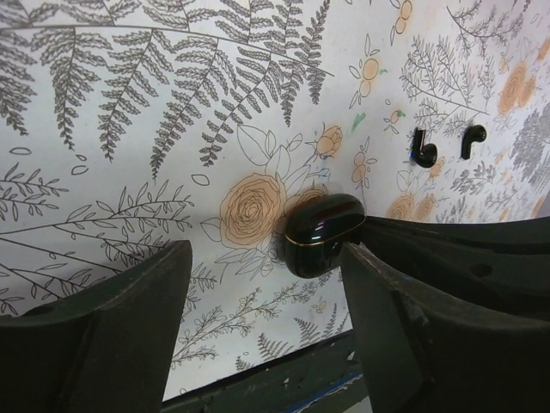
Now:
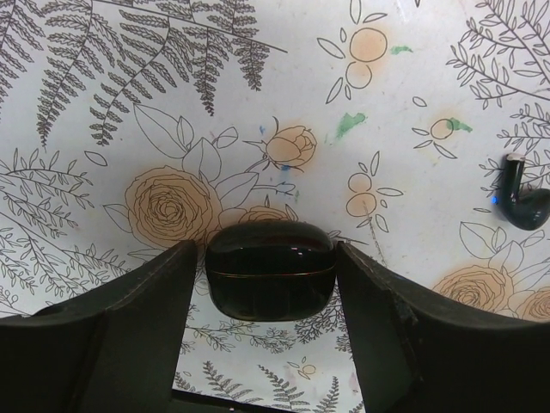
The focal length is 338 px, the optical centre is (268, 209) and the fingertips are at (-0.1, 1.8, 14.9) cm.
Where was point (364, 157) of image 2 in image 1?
[362, 141]
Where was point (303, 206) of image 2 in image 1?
[331, 183]
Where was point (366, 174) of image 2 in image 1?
[362, 152]
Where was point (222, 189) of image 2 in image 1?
[288, 183]
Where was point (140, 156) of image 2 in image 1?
[236, 169]
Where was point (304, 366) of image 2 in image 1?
[320, 303]
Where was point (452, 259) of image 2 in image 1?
[392, 196]
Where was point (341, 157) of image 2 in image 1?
[352, 143]
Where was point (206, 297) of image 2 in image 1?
[269, 275]
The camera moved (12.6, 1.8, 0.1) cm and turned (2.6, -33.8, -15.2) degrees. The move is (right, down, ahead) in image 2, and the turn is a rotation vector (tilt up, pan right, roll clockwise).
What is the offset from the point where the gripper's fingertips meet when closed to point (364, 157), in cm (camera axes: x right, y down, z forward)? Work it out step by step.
In image 1: (362, 141)
Lens distortion: small
Corrected for the turn = (362, 141) rotated by (-2.6, 33.8, 15.2) degrees = (681, 203)
Shift in x = 681 - 364 = 317 px
Pixels from centre = 681 - 268 = 413 px
Depth = (focal length * move right - pixels from centre * move ahead) / shift = (338 * 12.6 - 413 * 0.1) / 317 = (4258.8 - 41.3) / 317 = 4217.5 / 317 = 13.3 cm
Right of the camera = (x - centre x) * depth / focal length = (364 - 268) * 13.3 / 338 = 3.8 cm
Down from the camera = (y - centre y) * depth / focal length = (157 - 209) * 13.3 / 338 = -2.0 cm
Offset = (right, down, depth) - fingertips = (3.8, -2.0, 13.3) - (-0.1, 1.8, 14.9) = (3.9, -3.8, -1.6) cm
Between the fingers? no
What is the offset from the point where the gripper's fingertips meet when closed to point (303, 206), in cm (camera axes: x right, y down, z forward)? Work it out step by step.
In image 1: (331, 183)
Lens distortion: small
Corrected for the turn = (331, 183) rotated by (-2.6, 33.8, 15.2) degrees = (600, 250)
Shift in x = 600 - 303 = 297 px
Pixels from centre = 600 - 268 = 332 px
Depth = (focal length * move right - pixels from centre * move ahead) / shift = (338 * 12.6 - 332 * 0.1) / 297 = (4258.8 - 33.2) / 297 = 4225.6 / 297 = 14.2 cm
Right of the camera = (x - centre x) * depth / focal length = (303 - 268) * 14.2 / 338 = 1.5 cm
Down from the camera = (y - centre y) * depth / focal length = (206 - 209) * 14.2 / 338 = -0.1 cm
Offset = (right, down, depth) - fingertips = (1.5, -0.1, 14.2) - (-0.1, 1.8, 14.9) = (1.6, -1.9, -0.7) cm
Between the fingers? maybe
